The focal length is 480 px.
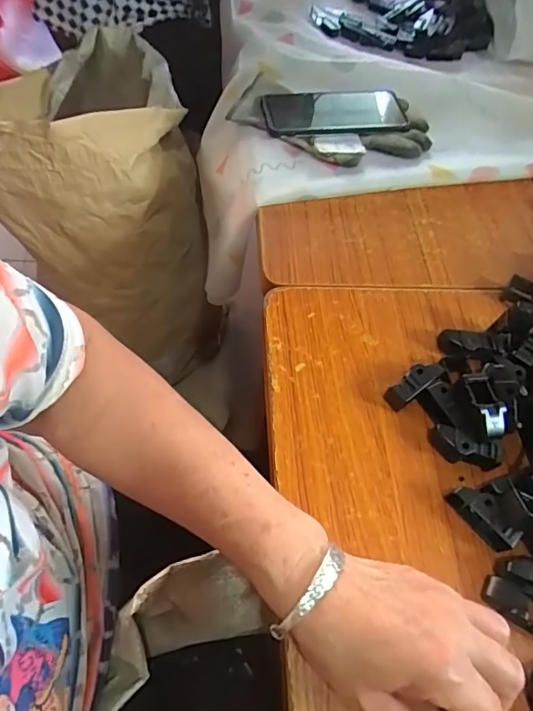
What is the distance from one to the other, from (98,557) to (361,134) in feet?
1.629

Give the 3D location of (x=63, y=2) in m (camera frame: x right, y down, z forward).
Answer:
(-0.314, -0.546, 0.742)

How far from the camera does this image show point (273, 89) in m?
0.564

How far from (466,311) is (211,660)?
417mm

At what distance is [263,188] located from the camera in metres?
0.490

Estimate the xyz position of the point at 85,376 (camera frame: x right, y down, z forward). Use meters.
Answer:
(-0.116, 0.014, 0.308)

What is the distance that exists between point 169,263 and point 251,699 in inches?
21.21

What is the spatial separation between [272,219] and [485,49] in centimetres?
47.1

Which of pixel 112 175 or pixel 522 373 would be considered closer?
pixel 522 373

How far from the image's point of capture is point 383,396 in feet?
1.277

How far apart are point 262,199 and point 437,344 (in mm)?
223

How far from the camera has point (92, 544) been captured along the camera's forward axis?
0.399 meters

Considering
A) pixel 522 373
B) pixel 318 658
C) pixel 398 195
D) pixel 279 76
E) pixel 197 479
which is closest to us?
pixel 318 658

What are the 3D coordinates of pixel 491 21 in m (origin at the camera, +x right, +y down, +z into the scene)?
(0.315, -0.468, 0.672)

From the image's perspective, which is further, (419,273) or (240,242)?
(240,242)

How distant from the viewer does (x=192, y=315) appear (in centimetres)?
82.5

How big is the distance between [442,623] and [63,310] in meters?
0.286

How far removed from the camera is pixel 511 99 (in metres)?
0.588

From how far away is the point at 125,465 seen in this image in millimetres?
302

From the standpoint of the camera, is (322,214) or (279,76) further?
(279,76)

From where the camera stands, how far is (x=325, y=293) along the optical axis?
435 millimetres

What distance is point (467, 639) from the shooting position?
264 mm

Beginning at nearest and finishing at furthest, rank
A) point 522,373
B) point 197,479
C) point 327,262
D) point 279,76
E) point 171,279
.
point 197,479, point 522,373, point 327,262, point 279,76, point 171,279
